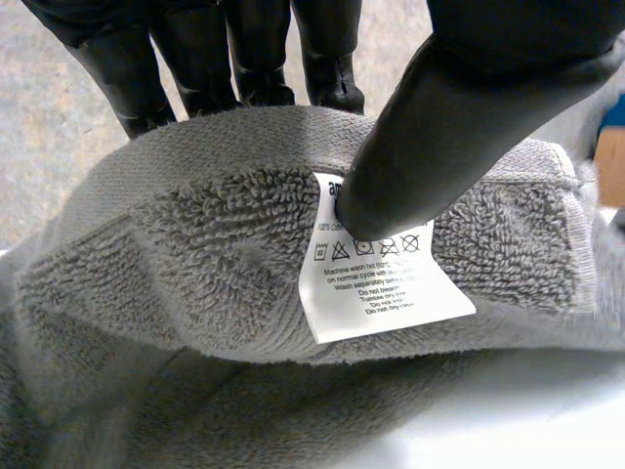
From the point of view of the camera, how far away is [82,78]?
505 mm

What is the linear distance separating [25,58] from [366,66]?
53.6cm

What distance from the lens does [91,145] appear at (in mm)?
530

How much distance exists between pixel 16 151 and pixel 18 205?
0.071 m

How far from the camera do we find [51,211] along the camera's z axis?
527 millimetres

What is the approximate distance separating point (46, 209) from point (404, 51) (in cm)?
69.0

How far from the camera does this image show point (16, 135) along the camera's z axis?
0.484 metres

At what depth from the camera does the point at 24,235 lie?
51.8 centimetres

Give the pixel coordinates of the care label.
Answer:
(387, 278)

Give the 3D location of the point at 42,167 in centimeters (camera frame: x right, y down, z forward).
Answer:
(-36.3, -9.4, 50.8)

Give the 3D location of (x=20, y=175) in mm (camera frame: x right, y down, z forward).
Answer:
(-384, -82, 499)

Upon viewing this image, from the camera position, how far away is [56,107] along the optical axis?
1.634 feet

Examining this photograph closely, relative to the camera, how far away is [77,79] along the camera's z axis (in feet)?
1.646

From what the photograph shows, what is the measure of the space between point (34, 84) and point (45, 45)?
5.0cm

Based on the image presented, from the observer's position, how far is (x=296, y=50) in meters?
0.646
